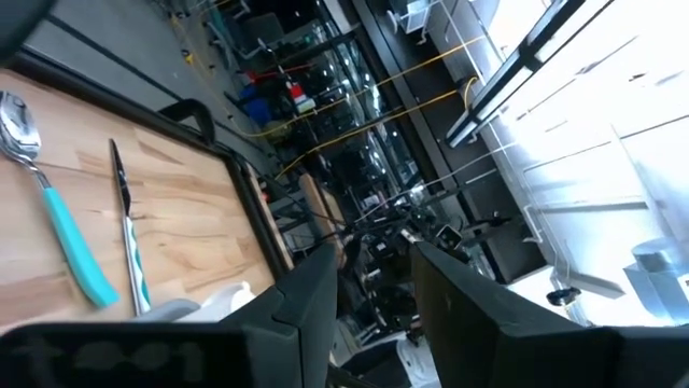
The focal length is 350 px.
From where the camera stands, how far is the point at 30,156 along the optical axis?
0.943ft

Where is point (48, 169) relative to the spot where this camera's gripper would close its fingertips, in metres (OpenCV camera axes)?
(-0.276, -0.044, 0.198)

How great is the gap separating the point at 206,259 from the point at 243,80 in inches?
173.49

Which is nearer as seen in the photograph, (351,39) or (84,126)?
(84,126)

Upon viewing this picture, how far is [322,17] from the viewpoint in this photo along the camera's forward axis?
14.063ft

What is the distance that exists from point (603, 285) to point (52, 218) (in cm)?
403.2

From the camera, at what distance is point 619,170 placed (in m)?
2.609

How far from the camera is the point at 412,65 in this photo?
4.074 metres

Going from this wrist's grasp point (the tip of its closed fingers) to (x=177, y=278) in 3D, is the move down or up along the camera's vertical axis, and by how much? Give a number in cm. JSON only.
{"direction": "down", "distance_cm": 7.7}

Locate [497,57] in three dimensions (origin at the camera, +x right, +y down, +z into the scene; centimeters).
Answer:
(144.6, -133.8, 331.7)

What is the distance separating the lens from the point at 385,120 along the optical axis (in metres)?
3.996

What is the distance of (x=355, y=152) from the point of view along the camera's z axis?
3961mm

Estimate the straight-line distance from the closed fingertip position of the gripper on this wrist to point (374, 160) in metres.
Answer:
3.794

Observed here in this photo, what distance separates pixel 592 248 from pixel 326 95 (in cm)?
315.2

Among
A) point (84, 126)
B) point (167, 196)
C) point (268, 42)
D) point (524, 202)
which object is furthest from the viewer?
point (268, 42)

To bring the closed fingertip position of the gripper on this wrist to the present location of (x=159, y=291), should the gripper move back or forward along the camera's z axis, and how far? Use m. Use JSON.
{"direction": "forward", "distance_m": 0.265}

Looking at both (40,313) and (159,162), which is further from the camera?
(159,162)

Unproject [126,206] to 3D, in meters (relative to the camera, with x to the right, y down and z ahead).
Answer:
(-0.241, 0.010, 0.378)

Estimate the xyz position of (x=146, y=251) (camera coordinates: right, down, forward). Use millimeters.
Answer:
(-222, 60, 384)

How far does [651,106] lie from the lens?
84.70 inches

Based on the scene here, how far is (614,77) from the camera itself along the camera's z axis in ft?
7.543

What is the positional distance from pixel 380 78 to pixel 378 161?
102.3cm

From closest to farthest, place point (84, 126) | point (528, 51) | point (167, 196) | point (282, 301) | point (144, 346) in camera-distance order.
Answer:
point (144, 346) < point (282, 301) < point (84, 126) < point (167, 196) < point (528, 51)

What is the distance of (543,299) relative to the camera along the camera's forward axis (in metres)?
3.720

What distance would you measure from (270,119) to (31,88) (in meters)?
4.178

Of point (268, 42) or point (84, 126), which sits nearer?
point (84, 126)

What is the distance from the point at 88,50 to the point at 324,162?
226.1 cm
